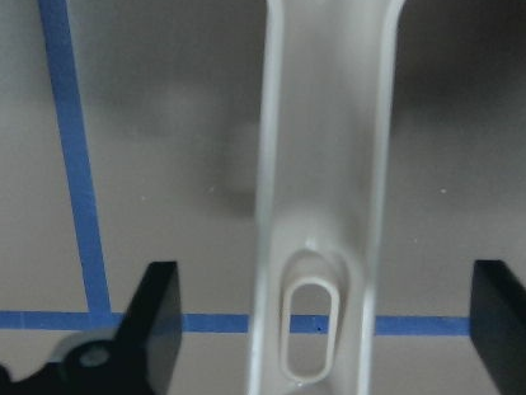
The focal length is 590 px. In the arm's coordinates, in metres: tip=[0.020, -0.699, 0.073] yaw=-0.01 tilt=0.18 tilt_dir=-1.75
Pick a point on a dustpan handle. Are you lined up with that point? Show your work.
Dustpan handle: pixel (322, 210)
Spot straight below the gripper: (327, 277)
Gap right in the picture ≈ -0.001 m
Gap up in the picture ≈ 0.024 m
Picture right, in the arm's axes = (cos(yaw), sin(yaw)) = (cos(-0.01), sin(-0.01)) = (1.000, -0.010)
Picture up, in the arm's axes = (-sin(yaw), cos(yaw)) = (0.010, 1.000)
Move = gap right * picture right + gap up * picture up = -0.001 * (1.000, -0.010) + 0.024 * (0.010, 1.000) = (-0.001, 0.024) m
New position = tip + move = (0.020, -0.699) + (-0.001, 0.024) = (0.019, -0.675) m
Distance to move = sqrt((-0.001)^2 + 0.024^2) = 0.024 m
Lined up (within 0.02 m)? 0.024 >= 0.02, so no
